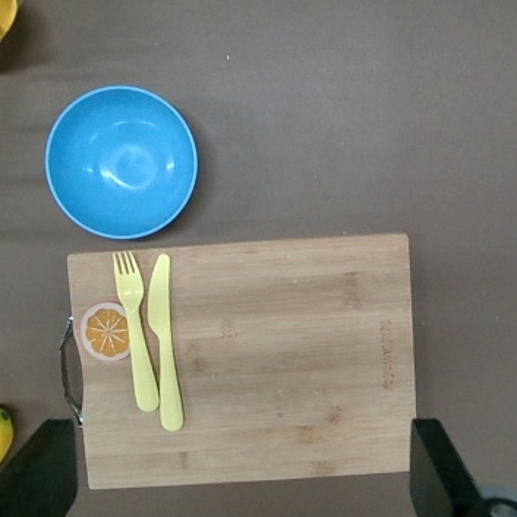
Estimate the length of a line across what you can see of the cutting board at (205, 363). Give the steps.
Real span ≈ 32.3 cm
Opposite edges: (82, 370), (412, 352)
Span in pixels = sqrt((412 - 82)^2 + (370 - 352)^2) = 330 px
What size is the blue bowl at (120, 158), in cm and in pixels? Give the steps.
Real span ≈ 13.5 cm
Opposite edges: (121, 87), (121, 237)
Span in pixels = 237 - 87 = 150 px
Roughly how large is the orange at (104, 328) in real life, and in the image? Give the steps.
Real span ≈ 5.8 cm
Opposite edges: (104, 302), (104, 361)
Span in pixels = 361 - 302 = 59 px
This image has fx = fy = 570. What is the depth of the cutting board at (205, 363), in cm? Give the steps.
Depth = focal length * real span / span in pixels = 570 * 32.3 / 330 = 55.8 cm
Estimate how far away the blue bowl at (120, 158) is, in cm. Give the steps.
Depth = focal length * real span / span in pixels = 570 * 13.5 / 150 = 51.3 cm
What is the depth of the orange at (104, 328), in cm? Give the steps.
Depth = focal length * real span / span in pixels = 570 * 5.8 / 59 = 56.0 cm
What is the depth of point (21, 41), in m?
0.545
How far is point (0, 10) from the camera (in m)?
0.471
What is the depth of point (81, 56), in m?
0.546
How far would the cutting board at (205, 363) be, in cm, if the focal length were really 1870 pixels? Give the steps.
Depth = focal length * real span / span in pixels = 1870 * 32.3 / 330 = 183.0 cm
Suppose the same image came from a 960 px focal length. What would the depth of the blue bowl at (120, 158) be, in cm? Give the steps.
Depth = focal length * real span / span in pixels = 960 * 13.5 / 150 = 86.4 cm
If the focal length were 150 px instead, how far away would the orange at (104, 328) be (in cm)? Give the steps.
Depth = focal length * real span / span in pixels = 150 * 5.8 / 59 = 14.7 cm
